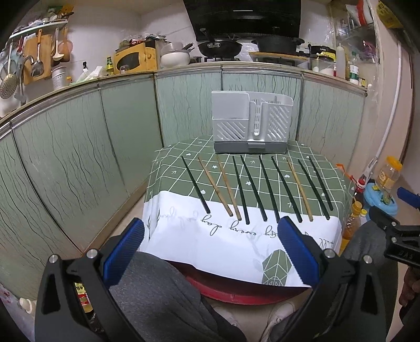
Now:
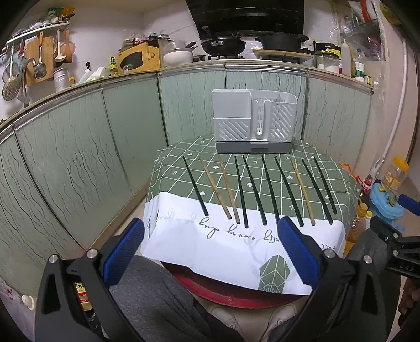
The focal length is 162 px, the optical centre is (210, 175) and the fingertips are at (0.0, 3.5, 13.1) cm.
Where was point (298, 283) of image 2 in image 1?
[299, 280]
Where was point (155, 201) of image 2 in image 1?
[154, 200]
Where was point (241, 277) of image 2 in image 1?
[244, 271]
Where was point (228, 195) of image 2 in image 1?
[228, 193]
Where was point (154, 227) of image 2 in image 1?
[155, 226]
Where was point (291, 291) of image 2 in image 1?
[293, 284]
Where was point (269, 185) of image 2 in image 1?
[267, 183]
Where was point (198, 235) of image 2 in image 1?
[200, 232]
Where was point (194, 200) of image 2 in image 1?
[195, 199]
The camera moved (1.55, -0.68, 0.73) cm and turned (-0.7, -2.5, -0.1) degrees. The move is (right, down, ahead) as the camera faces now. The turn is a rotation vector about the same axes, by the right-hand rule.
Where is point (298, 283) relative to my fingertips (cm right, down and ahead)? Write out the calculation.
In image 1: (299, 280)
Lens distortion: too large to triangulate
Depth by eye ≈ 17.9 cm
Right of the camera ≈ 13.6 cm
Down from the camera ≈ 16.7 cm
From the fingertips = (right, down, depth) - fingertips = (13.6, 16.7, 17.9) - (0.0, 3.5, 13.1) = (13.6, 13.2, 4.8) cm
Would the fingertips close on that exact spot? no
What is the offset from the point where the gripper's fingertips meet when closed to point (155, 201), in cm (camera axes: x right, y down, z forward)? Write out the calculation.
In image 1: (154, 200)
Lens distortion: small
Corrected for the turn = (154, 200) rotated by (0.7, 2.5, 0.1) degrees = (162, 198)
Parallax in x = 162 - 155 = 7 px, too small to triangulate
Depth by eye ≈ 35.7 cm
Right of the camera ≈ -12.9 cm
Down from the camera ≈ 6.0 cm
From the fingertips = (right, down, depth) - fingertips = (-12.9, 6.0, 35.7) - (0.0, 3.5, 13.1) = (-12.9, 2.5, 22.6) cm
Would the fingertips close on that exact spot? no
